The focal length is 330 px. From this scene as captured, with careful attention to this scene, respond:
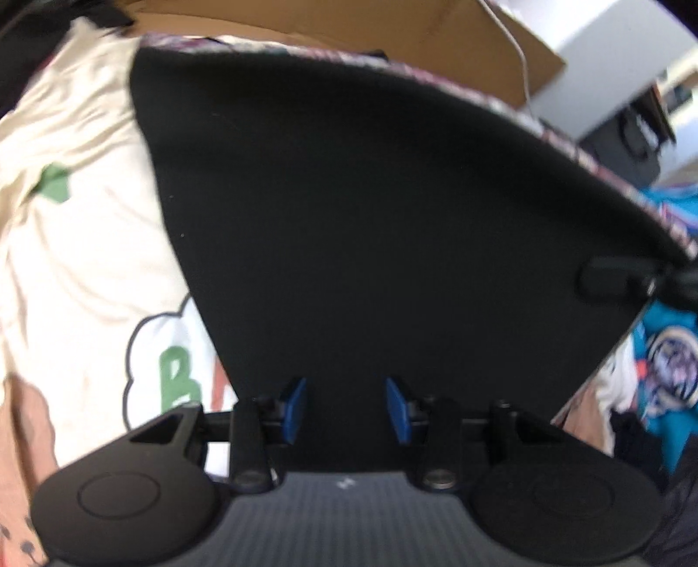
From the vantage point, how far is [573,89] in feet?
1.530

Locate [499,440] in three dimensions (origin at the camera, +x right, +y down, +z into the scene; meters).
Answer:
(0.038, 0.037, 0.070)

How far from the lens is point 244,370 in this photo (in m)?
0.182

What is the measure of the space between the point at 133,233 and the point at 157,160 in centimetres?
5.9

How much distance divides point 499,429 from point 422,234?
0.480 ft

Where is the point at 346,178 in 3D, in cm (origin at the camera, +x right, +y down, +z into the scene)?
(-0.4, -7.6, 19.3)

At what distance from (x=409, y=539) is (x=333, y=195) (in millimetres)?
186

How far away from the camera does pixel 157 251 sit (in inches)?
7.99

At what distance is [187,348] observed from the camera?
193mm

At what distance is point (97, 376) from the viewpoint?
15.9 centimetres

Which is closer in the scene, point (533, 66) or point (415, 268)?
point (415, 268)

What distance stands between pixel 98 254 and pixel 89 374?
8.7 centimetres

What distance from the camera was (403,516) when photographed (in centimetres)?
4.5

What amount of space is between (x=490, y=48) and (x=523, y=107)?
179 millimetres

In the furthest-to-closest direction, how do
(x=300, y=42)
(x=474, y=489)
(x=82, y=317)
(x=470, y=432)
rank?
1. (x=300, y=42)
2. (x=82, y=317)
3. (x=470, y=432)
4. (x=474, y=489)

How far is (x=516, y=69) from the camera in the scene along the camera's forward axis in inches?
17.22

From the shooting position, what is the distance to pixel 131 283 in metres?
0.188

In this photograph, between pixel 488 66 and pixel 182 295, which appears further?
pixel 488 66

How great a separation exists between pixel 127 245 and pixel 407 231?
203 millimetres

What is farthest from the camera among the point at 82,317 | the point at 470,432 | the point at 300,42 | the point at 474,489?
the point at 300,42

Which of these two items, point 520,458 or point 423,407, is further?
point 423,407

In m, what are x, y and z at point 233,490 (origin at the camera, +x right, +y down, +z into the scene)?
(-0.024, 0.038, 0.052)

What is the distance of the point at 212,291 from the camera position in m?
0.180
